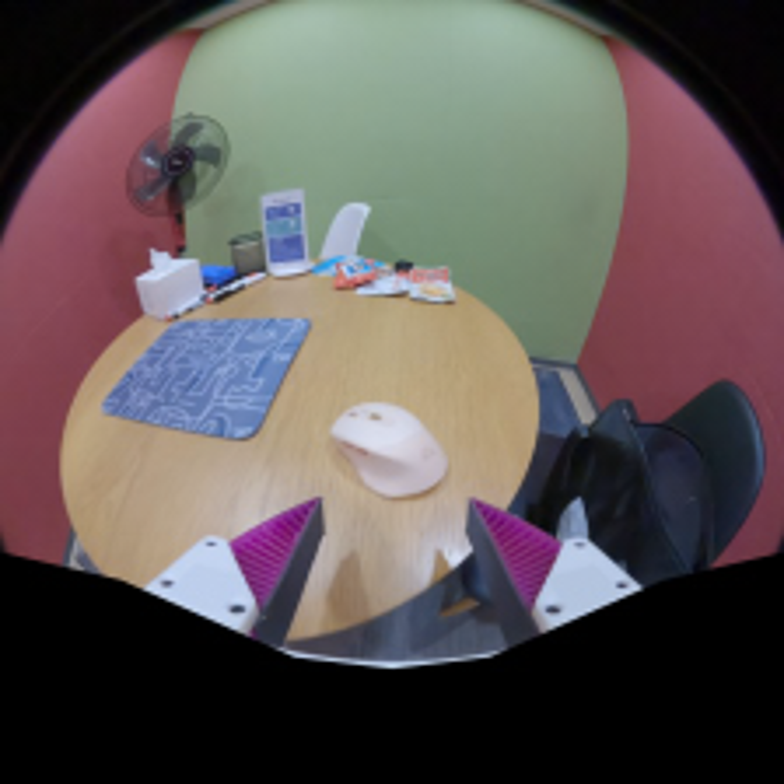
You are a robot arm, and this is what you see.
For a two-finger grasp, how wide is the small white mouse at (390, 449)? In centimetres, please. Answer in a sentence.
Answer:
The breadth of the small white mouse at (390, 449) is about 7.0cm.
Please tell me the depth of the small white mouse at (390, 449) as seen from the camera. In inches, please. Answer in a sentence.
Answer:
The distance between the lens and the small white mouse at (390, 449) is 9.5in.
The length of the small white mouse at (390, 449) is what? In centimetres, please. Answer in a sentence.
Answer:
The longest measurement of the small white mouse at (390, 449) is around 10.0cm.
